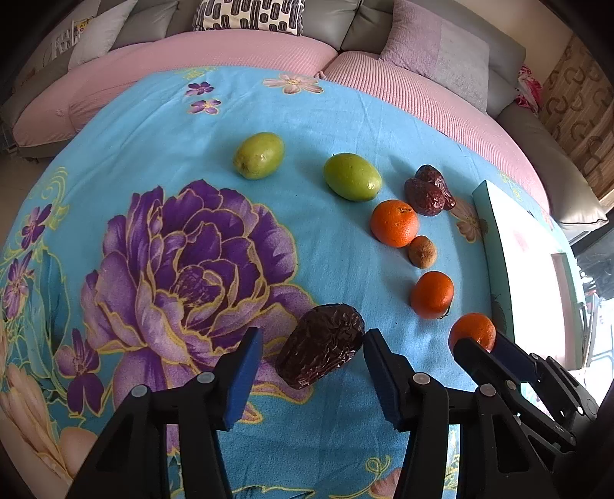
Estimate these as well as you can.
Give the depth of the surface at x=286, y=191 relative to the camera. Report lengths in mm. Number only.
183
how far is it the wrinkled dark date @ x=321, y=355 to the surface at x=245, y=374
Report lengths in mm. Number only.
45
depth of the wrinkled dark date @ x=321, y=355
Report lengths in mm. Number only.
117
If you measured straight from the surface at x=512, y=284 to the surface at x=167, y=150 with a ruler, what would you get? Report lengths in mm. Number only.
364
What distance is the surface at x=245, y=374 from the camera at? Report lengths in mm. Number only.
84
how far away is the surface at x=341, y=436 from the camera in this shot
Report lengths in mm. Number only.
117
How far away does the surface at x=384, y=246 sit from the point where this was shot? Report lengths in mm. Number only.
181
